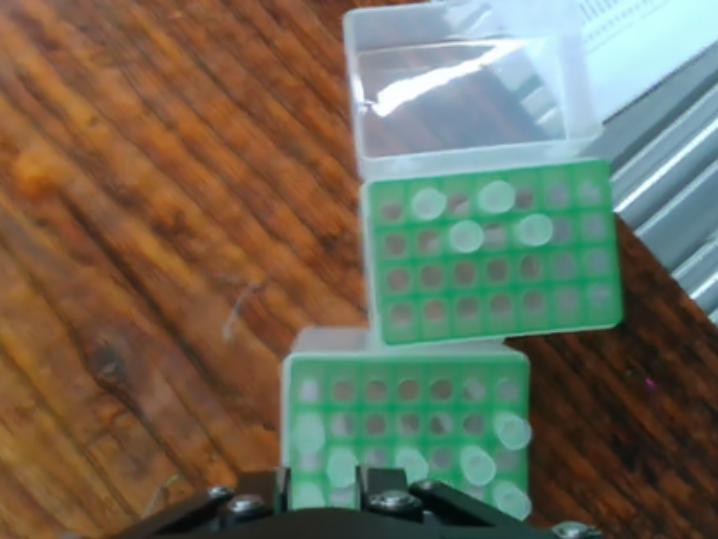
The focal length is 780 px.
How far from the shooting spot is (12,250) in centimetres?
51.0

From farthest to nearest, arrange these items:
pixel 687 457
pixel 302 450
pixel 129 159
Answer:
pixel 687 457 → pixel 129 159 → pixel 302 450

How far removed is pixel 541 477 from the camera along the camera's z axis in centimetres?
54.1

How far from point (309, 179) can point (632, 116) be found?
0.22m

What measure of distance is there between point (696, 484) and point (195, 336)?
359mm

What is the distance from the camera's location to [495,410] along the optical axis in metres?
0.40

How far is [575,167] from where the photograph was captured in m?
0.40

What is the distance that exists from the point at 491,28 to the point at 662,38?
11.7 centimetres

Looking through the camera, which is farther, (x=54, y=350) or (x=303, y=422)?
(x=54, y=350)

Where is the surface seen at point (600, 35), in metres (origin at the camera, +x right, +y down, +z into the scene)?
(0.160, -0.156, 0.525)

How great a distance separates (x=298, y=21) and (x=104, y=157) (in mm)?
157

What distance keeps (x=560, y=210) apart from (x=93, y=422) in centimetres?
33.3

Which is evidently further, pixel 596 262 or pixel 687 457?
pixel 687 457

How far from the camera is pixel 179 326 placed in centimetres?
51.9

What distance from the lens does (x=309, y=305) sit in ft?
1.72

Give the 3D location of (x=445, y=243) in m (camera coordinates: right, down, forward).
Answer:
(0.043, -0.013, 0.390)

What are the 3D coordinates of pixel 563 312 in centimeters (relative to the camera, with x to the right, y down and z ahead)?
(10.3, 2.2, 39.6)

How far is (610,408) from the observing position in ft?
1.77

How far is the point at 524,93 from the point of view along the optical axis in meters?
0.53

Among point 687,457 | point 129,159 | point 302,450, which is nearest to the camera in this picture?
point 302,450

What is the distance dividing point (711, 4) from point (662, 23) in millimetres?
36

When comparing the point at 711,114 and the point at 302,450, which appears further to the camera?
the point at 711,114

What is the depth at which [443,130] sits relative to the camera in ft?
1.72
